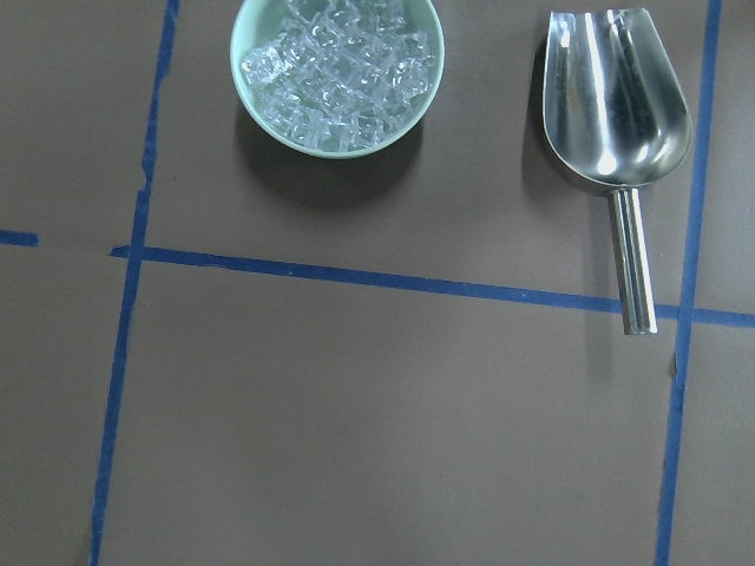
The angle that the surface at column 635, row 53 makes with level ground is 20 degrees.
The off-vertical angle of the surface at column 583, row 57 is 82 degrees.
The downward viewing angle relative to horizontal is 88 degrees.
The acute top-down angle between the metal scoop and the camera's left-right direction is 83 degrees.
